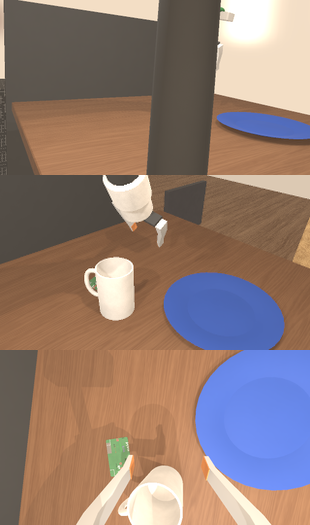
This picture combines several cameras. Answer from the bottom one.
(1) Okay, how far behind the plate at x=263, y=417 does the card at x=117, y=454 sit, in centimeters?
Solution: 6.3
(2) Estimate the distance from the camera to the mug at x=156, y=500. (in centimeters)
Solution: 29.3
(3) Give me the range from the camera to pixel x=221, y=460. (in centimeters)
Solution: 26.7
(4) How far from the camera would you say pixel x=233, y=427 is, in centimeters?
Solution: 27.1
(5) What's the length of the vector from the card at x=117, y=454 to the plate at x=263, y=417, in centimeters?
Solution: 30.6
